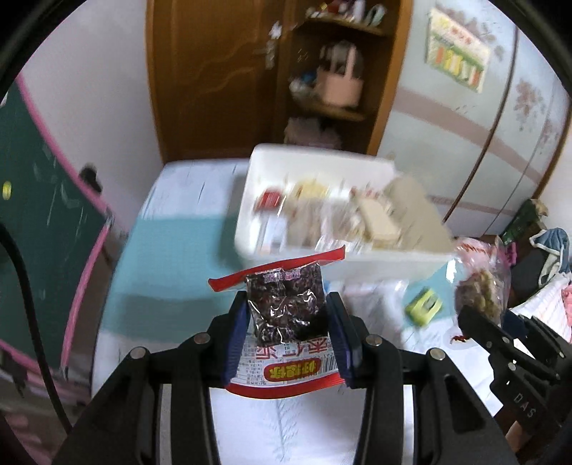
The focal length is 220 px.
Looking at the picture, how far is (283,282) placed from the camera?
0.343 ft

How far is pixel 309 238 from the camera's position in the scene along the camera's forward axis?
28.7 cm

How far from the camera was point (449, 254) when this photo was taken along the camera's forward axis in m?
0.261

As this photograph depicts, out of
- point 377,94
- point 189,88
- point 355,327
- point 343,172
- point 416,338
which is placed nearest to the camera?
point 355,327

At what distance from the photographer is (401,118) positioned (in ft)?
2.384

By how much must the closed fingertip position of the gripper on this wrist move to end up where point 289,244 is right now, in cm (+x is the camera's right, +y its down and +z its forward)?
(0.8, -3.1, 18.7)

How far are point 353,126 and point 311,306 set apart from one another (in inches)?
42.11

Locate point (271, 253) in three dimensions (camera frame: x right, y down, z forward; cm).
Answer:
(-1.3, 1.2, 22.9)

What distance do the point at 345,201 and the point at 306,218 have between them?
0.243ft

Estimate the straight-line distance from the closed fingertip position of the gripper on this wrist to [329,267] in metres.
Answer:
0.134

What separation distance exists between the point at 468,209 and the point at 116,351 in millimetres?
1865

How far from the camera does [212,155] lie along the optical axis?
1.473m

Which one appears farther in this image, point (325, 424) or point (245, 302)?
point (325, 424)

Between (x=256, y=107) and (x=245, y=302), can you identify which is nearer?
(x=245, y=302)

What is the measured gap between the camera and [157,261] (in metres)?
0.304

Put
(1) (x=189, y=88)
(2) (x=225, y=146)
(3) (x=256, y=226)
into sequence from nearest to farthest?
(3) (x=256, y=226) → (1) (x=189, y=88) → (2) (x=225, y=146)

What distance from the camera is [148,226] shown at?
34.8cm

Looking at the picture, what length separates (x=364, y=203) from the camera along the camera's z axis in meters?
0.369

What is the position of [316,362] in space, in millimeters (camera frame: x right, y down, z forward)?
(17, 64, 104)

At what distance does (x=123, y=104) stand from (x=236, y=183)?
104.9cm

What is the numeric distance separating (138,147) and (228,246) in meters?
1.239

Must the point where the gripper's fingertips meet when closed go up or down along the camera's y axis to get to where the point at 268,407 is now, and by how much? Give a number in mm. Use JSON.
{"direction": "down", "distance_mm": 148}

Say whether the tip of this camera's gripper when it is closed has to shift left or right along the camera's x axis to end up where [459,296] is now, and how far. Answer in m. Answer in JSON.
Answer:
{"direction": "right", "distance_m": 0.138}

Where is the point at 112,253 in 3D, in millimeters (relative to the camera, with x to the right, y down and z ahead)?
(-896, 57, 892)

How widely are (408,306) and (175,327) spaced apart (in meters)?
0.328

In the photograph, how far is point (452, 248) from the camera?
260mm
